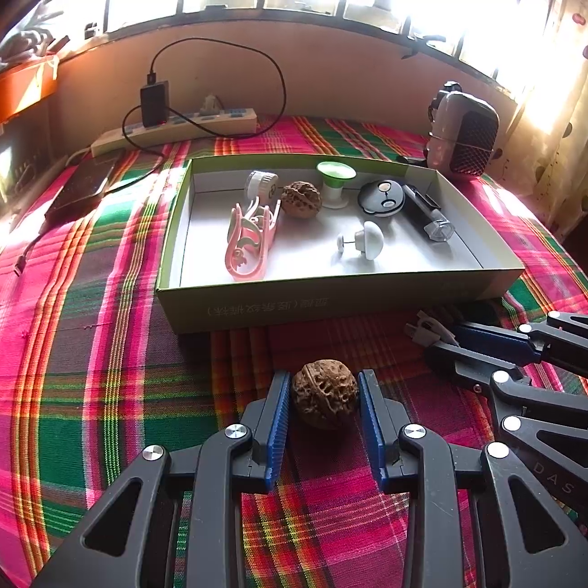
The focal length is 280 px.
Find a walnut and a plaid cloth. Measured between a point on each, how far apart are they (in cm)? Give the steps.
Walnut: at (324, 388), depth ≈ 10.6 cm
Plaid cloth: at (136, 384), depth ≈ 11.1 cm
Gap across the image ≈ 9.3 cm
Depth gap = 11.1 − 10.6 = 0.5 cm
Total distance = √(gap across the image² + depth gap²) = √(9.3² + 0.5²) = 9.3 cm
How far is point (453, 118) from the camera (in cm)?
26.1
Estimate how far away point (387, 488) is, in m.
0.07
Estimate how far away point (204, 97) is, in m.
0.34
